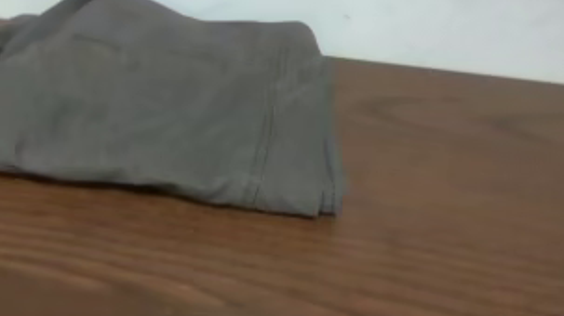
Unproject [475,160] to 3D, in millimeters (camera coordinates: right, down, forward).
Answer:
(147, 2, 469)

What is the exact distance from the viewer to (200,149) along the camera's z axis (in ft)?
1.33

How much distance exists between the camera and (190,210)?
0.38 metres

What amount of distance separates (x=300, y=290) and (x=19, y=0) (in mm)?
440

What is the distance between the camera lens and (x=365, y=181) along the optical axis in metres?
0.43

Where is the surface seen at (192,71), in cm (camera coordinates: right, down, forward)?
(-7.1, -6.9, 47.6)

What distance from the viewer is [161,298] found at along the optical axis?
0.32 metres

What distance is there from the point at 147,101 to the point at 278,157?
11.4 cm

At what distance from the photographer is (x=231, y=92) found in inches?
17.83

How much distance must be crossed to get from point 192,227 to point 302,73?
0.560ft

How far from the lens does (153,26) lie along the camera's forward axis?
51.8 centimetres

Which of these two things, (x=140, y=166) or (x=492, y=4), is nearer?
(x=140, y=166)

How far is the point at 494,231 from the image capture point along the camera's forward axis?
0.40 metres

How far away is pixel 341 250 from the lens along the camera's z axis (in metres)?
0.37

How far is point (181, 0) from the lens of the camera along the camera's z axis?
581mm

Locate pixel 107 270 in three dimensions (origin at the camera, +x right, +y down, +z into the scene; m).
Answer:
(-0.097, 0.062, 0.331)

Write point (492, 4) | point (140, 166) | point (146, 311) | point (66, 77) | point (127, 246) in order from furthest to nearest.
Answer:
point (492, 4) → point (66, 77) → point (140, 166) → point (127, 246) → point (146, 311)

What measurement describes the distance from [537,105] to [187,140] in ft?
1.10

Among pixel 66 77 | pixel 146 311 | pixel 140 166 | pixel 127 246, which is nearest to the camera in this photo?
pixel 146 311

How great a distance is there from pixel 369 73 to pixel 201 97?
0.20m

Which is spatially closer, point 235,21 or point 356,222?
point 356,222

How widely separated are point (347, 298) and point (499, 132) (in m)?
0.25

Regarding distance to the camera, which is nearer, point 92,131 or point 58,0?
point 92,131
